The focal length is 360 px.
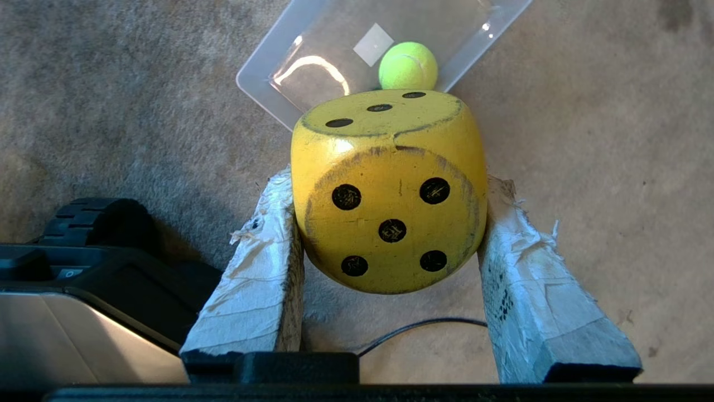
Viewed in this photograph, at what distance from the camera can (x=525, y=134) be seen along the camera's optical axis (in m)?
0.46

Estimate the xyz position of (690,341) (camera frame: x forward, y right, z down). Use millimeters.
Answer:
(560, 523, 219)

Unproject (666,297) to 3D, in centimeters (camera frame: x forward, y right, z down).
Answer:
(53.5, 46.5, 14.3)

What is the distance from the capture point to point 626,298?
21.11 inches

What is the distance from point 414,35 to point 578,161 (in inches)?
10.66

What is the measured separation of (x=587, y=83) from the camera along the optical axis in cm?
44.0

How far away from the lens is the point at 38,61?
446mm

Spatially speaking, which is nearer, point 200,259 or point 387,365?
point 200,259

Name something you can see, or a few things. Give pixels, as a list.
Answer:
- yellow die (390, 189)

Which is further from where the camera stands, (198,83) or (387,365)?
(387,365)

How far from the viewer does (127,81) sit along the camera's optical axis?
0.45m

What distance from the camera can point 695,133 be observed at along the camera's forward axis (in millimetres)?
457

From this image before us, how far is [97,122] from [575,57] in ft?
2.00

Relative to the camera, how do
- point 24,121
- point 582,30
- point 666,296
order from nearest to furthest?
point 582,30 < point 24,121 < point 666,296

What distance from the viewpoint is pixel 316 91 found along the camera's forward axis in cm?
44.7

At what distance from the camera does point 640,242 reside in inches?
19.94

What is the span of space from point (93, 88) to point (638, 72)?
0.68 m

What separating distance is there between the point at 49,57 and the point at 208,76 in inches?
7.80
